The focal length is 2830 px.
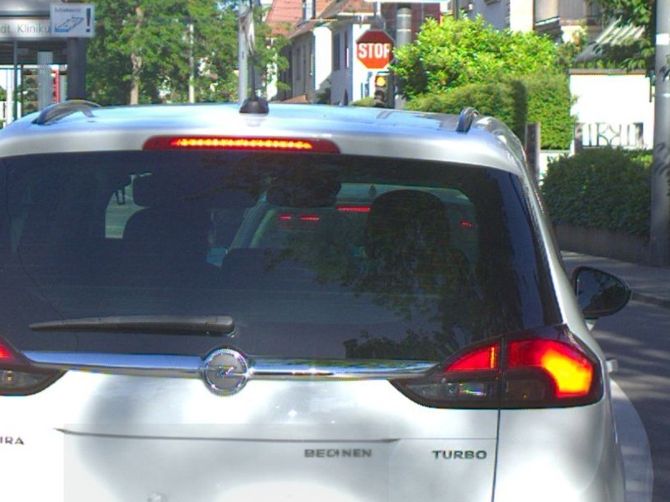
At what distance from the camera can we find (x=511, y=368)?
247 inches

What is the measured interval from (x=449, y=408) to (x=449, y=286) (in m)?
0.27

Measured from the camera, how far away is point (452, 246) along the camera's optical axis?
6.37m

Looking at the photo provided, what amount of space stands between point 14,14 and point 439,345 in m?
25.4

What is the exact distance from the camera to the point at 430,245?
6.33 meters

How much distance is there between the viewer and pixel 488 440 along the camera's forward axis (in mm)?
6252

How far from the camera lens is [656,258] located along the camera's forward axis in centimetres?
3693

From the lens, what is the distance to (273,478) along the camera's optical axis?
6.29 metres

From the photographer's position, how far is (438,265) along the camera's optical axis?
6.30 meters

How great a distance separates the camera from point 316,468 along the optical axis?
249 inches

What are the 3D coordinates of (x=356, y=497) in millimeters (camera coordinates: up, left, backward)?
(-546, -48, -6331)

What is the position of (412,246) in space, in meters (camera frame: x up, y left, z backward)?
(0.01, -0.18, -6.43)

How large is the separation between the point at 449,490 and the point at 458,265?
1.62 feet

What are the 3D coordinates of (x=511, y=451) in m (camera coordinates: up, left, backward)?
(-0.44, -0.39, -6.28)

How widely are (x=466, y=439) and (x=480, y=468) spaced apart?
9cm

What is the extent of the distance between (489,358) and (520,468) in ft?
0.82

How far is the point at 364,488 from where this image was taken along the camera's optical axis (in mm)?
6197
